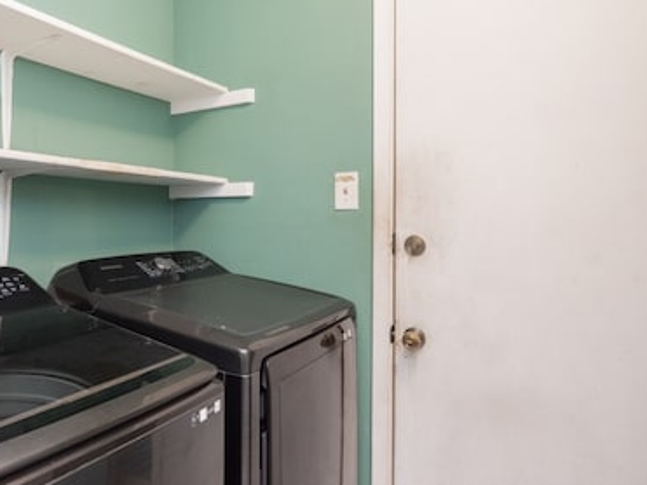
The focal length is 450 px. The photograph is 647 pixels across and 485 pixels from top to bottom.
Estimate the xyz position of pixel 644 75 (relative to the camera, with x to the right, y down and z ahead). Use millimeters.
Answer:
(832, -453, 1364)

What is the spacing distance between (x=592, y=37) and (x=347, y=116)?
0.72 m

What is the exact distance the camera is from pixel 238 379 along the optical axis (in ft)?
3.31

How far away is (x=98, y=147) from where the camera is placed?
5.39 ft

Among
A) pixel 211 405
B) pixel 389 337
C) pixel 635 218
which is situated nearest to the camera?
pixel 211 405

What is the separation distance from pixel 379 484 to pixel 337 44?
158cm

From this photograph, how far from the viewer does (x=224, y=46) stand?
187 cm

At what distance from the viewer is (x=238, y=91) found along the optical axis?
183cm

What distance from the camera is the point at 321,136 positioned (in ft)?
5.62

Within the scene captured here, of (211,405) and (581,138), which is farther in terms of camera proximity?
(581,138)

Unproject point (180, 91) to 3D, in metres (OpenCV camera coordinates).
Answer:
(-0.62, -0.65, 1.81)

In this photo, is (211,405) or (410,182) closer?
(211,405)

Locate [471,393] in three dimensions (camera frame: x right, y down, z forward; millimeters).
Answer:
(443, 471, 1569)

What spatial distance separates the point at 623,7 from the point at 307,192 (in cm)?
105

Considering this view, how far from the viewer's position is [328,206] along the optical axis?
172 centimetres

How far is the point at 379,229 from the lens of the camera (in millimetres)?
1640

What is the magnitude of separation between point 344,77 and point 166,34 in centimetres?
93

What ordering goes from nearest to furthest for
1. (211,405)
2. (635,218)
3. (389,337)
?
(211,405) < (635,218) < (389,337)

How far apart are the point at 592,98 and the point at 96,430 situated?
1.49 m

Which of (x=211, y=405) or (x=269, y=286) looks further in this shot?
(x=269, y=286)

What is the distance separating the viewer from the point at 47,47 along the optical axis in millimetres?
1291

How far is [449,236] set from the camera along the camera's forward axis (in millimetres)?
1572

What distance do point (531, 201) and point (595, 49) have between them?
448mm
